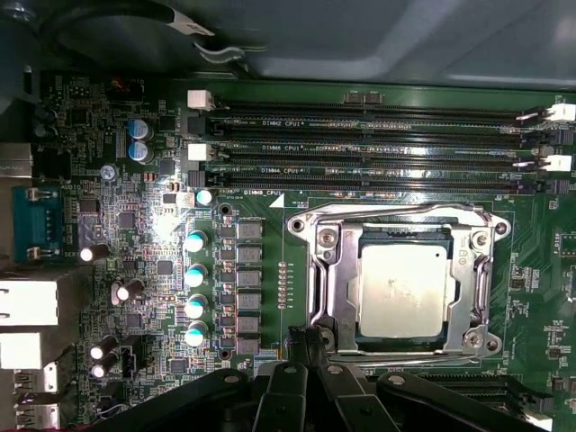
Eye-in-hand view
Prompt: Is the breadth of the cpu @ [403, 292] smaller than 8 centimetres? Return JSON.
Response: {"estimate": true}

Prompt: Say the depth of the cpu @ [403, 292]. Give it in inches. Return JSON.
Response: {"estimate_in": 6.3}

